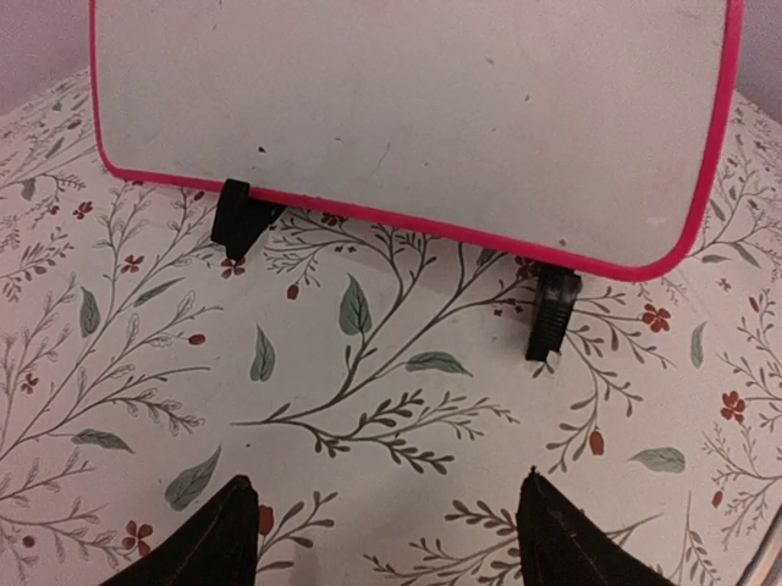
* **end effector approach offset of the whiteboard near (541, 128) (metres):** 0.08
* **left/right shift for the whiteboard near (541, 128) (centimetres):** right: 5
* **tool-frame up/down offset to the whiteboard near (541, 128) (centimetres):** up: 8
